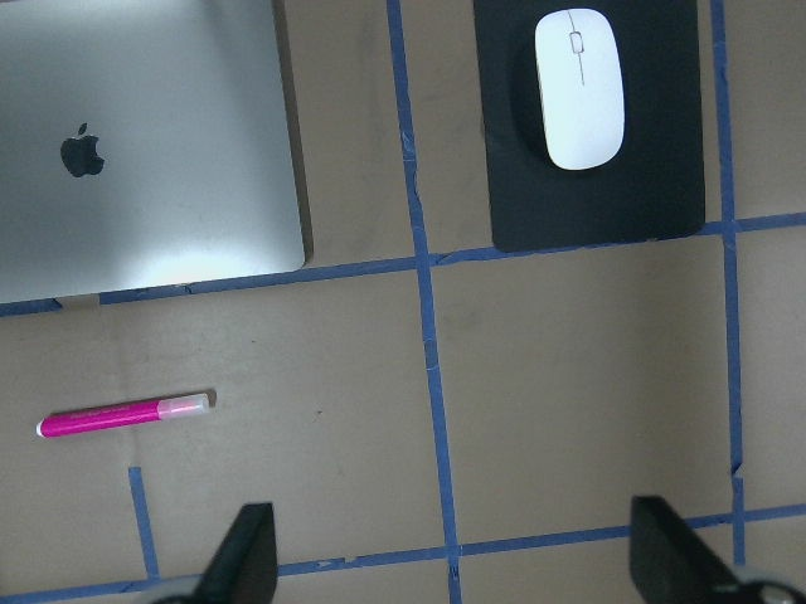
(1) How far do I shift left or right to line up with the mouse at pixel (574, 40)?
Solution: Relative to the jaws, the side-to-side position of the mouse at pixel (574, 40) is 106 mm right.
(2) How much more must the gripper move forward for its fingers to be level with the mouse at pixel (574, 40)?
Solution: Along the tool axis, the mouse at pixel (574, 40) sits beyond the tool tip by 275 mm.
(3) Which vertical adjustment, up or down in the camera picture, aims the jaws straight at the mouse at pixel (574, 40)?
Solution: Going by the hand-eye camera, the hand must shift toward the mouse at pixel (574, 40) up.
